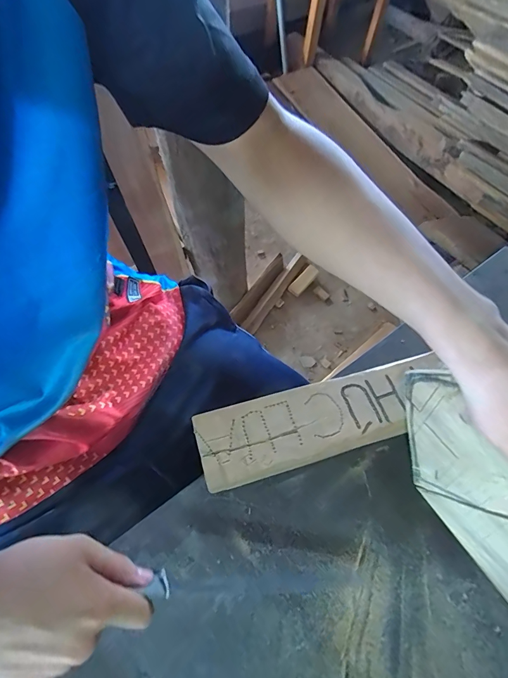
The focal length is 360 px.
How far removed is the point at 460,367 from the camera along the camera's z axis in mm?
241

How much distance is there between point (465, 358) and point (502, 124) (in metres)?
1.343

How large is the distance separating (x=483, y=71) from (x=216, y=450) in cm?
150.2

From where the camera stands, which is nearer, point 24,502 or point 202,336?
point 24,502

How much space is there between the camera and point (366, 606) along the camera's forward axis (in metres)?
0.321

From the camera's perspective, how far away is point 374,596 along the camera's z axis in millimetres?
325

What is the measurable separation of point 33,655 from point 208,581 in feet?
0.461

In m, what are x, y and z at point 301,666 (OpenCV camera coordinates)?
(0.039, 0.272, 0.300)

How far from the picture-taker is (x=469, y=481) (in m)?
0.298

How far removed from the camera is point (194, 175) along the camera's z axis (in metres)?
0.857

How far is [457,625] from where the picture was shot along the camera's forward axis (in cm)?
31.9

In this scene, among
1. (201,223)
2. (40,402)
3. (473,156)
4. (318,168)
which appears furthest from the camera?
(473,156)

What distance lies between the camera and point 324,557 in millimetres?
338

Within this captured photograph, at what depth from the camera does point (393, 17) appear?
207.1 centimetres

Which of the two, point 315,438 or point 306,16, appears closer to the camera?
point 315,438

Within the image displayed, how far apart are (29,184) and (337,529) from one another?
38.6 cm

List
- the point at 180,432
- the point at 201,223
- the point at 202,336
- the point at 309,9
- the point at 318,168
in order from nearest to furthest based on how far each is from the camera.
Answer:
1. the point at 318,168
2. the point at 180,432
3. the point at 202,336
4. the point at 201,223
5. the point at 309,9

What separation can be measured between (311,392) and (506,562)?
204 millimetres

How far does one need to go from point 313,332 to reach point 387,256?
3.322ft

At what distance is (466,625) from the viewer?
32.0 cm

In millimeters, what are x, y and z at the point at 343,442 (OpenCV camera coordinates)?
(89, 103, 360)

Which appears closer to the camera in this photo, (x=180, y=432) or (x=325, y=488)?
(x=325, y=488)

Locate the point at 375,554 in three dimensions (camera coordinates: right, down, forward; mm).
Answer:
(114, 203, 341)
